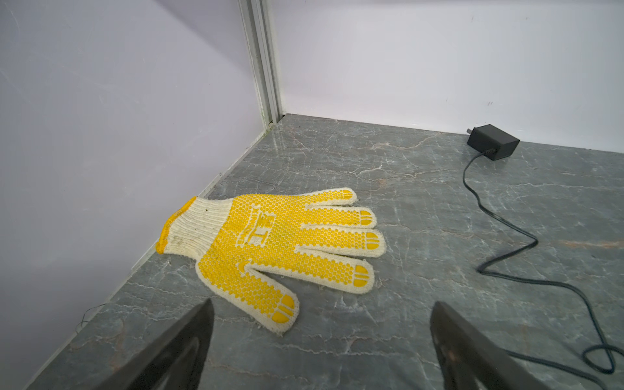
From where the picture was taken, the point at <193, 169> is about 0.34 metres away.
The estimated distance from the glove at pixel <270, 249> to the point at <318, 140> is 0.21 metres.
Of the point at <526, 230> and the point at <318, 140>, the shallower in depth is the point at <526, 230>.
